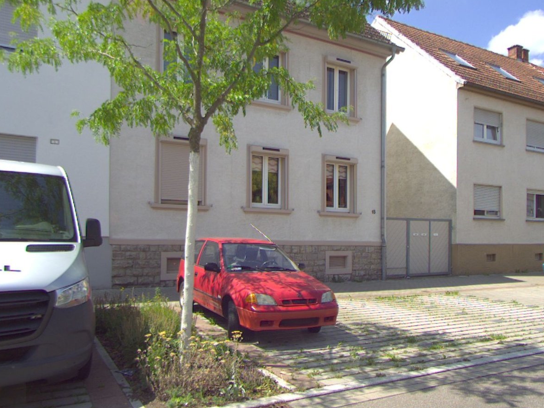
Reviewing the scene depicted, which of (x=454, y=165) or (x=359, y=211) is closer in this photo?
(x=359, y=211)

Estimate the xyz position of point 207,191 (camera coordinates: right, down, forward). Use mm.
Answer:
(-1717, -323, 12073)

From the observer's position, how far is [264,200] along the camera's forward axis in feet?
42.1

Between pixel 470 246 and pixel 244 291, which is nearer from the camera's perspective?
pixel 244 291

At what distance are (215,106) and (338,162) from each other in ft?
26.0

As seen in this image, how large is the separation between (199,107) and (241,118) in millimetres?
7576

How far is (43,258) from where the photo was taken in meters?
3.76

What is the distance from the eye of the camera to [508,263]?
18.5 meters

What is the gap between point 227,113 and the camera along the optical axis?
291 inches

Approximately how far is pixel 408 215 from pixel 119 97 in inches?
462

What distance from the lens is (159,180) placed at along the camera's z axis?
1141cm

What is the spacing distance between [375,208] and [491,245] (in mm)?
6280

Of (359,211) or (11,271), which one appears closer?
(11,271)

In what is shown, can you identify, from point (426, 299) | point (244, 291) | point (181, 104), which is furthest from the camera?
point (426, 299)

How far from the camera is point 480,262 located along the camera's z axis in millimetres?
17601

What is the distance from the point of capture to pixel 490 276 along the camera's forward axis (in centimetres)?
1472

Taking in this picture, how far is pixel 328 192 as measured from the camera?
17.0 metres

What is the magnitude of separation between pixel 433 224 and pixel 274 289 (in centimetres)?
1221

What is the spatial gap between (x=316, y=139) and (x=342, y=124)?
114 cm

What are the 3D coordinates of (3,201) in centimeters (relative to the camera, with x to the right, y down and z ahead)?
(-331, -2, 559)

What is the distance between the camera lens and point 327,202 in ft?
46.7

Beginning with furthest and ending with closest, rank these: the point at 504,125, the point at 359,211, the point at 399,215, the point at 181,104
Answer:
the point at 504,125
the point at 399,215
the point at 359,211
the point at 181,104

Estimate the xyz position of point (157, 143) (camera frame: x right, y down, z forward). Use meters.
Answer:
(-2.85, -1.45, 11.42)
